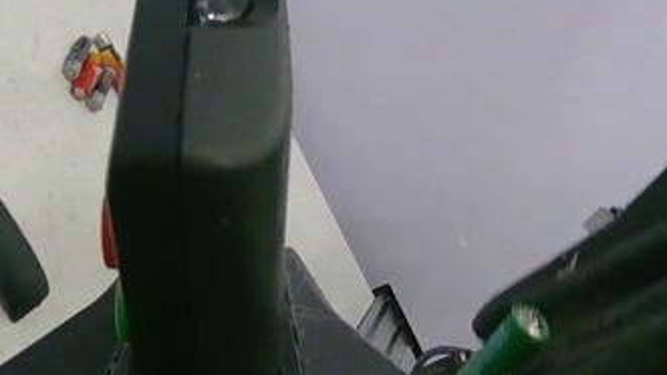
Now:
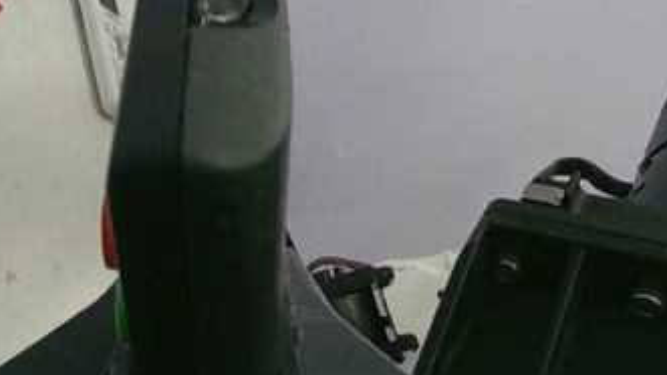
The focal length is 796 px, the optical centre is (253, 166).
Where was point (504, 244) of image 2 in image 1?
moved
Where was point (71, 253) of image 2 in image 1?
hidden
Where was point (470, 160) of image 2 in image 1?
hidden
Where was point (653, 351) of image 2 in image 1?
moved
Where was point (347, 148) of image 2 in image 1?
[468, 238]
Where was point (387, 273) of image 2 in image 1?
hidden
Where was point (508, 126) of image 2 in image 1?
hidden
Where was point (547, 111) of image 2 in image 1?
out of view
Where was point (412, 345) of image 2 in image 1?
out of view
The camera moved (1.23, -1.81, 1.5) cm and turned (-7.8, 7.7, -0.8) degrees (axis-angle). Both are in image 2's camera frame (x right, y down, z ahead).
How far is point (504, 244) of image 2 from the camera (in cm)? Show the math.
Same point in image 1: it moved, so can't triangulate
Depth ~ 18.2 cm
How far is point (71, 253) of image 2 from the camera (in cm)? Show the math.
Same point in image 1: hidden, so can't triangulate
Depth ~ 48.6 cm
